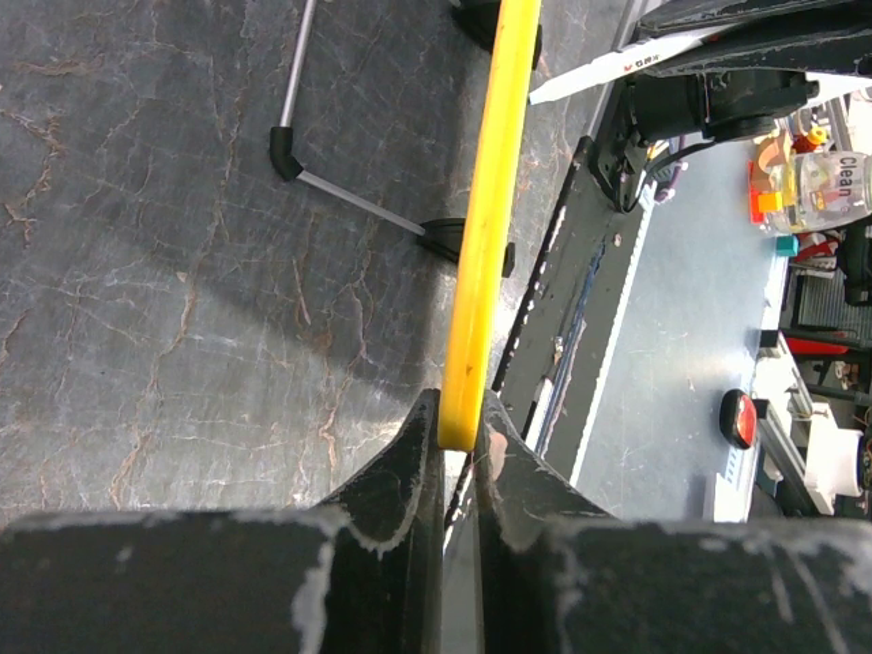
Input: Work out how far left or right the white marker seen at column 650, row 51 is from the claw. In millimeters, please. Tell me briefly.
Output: Best guess: 75 millimetres right.
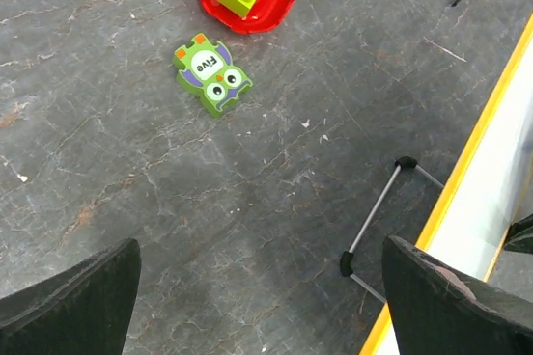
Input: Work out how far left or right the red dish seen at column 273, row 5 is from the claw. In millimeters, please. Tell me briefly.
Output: Best guess: 14 millimetres right.
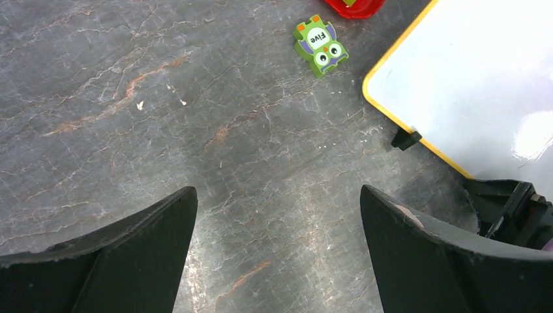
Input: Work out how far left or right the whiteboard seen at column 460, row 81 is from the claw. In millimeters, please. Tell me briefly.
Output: Best guess: 224 millimetres right.
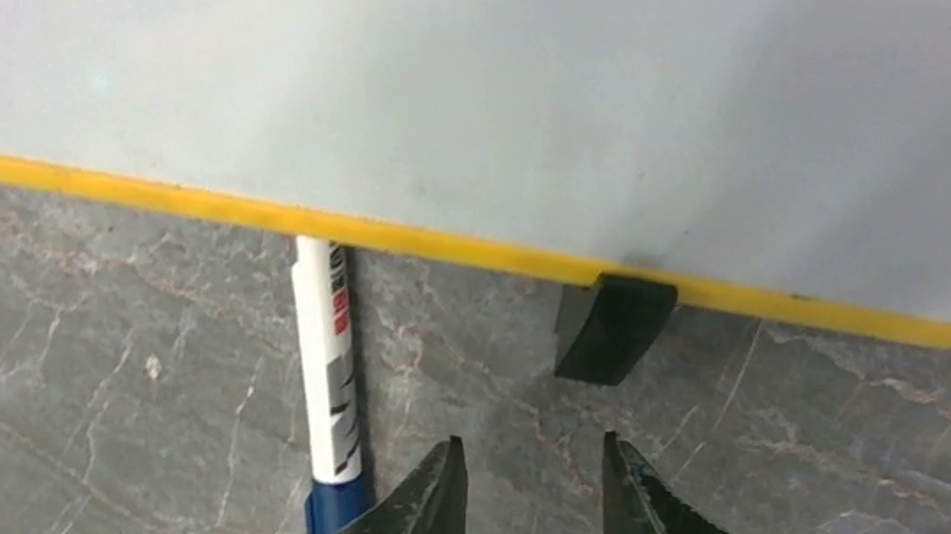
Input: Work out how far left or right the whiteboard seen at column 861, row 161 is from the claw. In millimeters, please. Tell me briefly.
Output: Best guess: 52 millimetres right.
